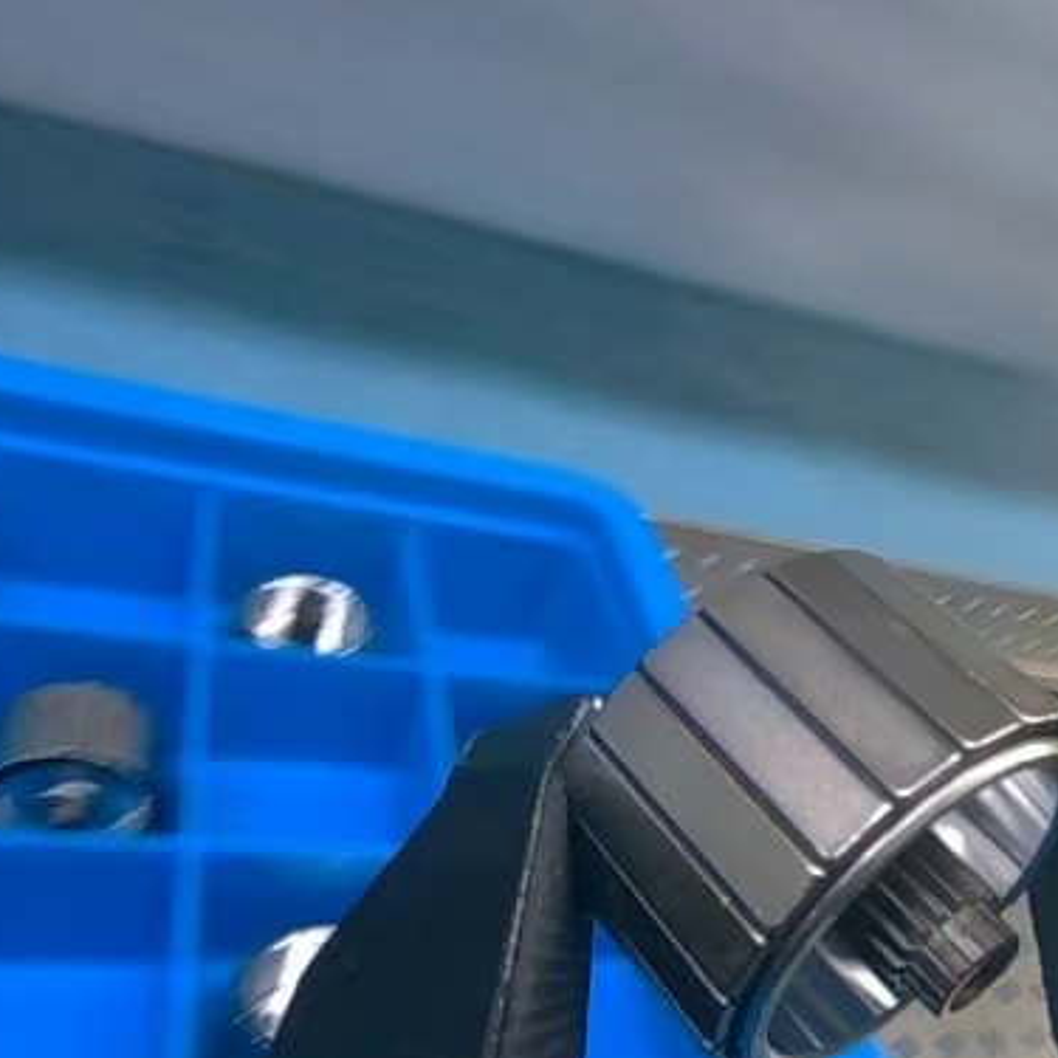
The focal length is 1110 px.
Q1. In the real world, how wide is the metal roller at column 822, row 788, in centimeters? No need to be exact. Tell me briefly.
A1. Close to 4 cm.

Q2. Let me know the depth of the metal roller at column 822, row 788. I need it in centimeters. No need to be exact. Answer in a sentence.
A2. The metal roller at column 822, row 788 sits about 8 cm away.

